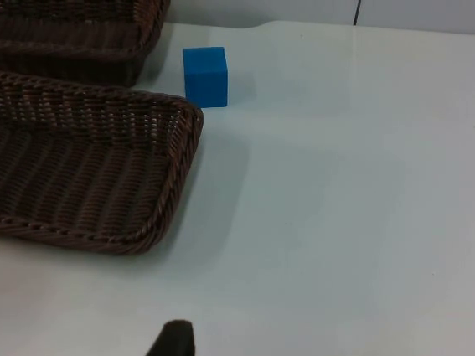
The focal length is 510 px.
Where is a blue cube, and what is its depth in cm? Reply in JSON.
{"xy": [205, 64], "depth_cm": 57.5}
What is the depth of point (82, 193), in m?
0.498
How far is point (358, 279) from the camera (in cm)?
45.0
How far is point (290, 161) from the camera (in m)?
0.547
